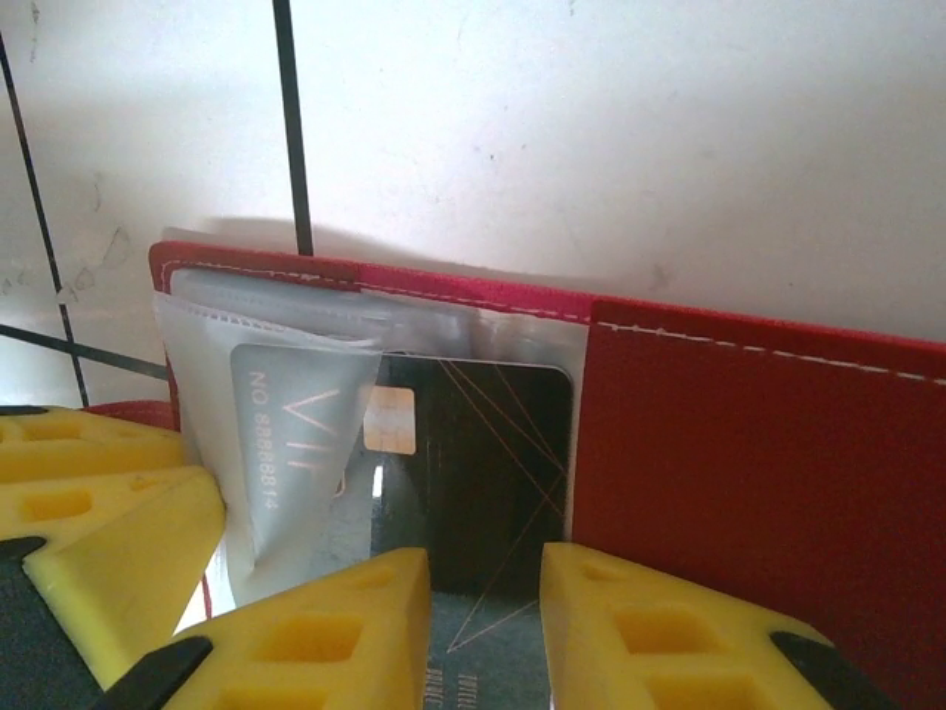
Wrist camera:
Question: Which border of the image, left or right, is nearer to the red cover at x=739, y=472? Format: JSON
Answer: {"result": "right"}

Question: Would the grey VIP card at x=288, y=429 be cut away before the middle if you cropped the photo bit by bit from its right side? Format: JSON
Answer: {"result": "no"}

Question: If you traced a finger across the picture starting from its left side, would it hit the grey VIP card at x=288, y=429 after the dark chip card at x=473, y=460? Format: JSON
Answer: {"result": "no"}

